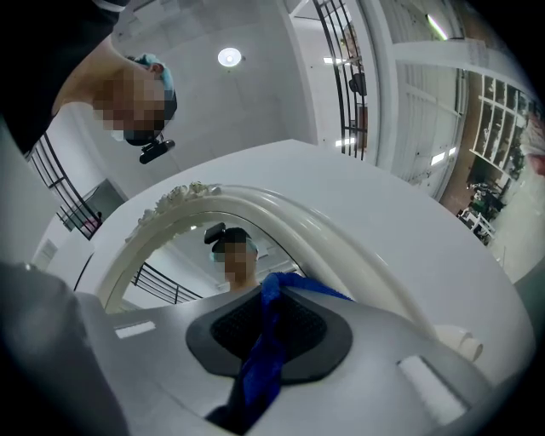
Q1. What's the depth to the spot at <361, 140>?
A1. 1.813m.

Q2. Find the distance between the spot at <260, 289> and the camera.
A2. 0.097m.

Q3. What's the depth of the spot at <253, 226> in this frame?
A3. 0.180m.

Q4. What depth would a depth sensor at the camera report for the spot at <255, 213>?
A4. 0.160m.

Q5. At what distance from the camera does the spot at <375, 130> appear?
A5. 1.286m.

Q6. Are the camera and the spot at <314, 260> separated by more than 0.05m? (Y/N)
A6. Y.

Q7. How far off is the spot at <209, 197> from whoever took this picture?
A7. 0.221m.

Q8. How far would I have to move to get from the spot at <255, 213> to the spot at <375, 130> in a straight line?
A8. 2.217m.

